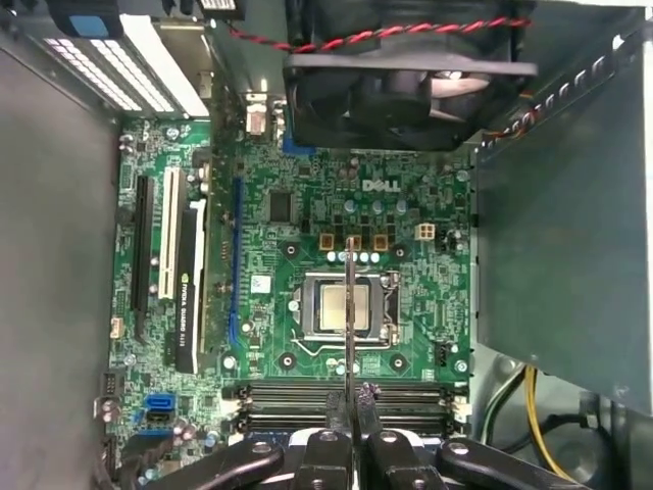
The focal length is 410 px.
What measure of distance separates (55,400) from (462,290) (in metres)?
0.258

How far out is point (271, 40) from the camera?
149 mm

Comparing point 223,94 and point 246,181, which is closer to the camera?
point 223,94

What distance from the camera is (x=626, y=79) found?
0.503ft

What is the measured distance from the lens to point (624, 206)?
0.152 meters

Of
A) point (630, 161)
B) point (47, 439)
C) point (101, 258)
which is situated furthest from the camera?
point (101, 258)

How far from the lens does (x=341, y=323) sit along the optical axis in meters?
0.271

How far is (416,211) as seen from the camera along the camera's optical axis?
279 mm

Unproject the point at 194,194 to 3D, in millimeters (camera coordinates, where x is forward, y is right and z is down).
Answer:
(274, -89, -38)

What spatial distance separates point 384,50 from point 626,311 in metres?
0.131

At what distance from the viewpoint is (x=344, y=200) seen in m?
0.282

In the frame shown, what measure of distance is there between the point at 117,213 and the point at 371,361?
0.200 m

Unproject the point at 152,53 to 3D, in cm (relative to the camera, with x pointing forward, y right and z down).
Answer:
(19.7, -8.5, -9.7)

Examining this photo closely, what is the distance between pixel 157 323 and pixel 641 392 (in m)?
0.260

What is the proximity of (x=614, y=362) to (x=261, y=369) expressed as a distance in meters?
0.198

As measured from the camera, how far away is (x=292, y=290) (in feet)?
0.908

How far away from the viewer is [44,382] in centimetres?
21.2

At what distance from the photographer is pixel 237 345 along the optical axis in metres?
0.273

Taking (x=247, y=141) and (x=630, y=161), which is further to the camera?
(x=247, y=141)

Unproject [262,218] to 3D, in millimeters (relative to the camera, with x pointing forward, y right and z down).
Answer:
(280, -43, -22)

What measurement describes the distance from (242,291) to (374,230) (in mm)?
100

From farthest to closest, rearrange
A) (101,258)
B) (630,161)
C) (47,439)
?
(101,258), (47,439), (630,161)
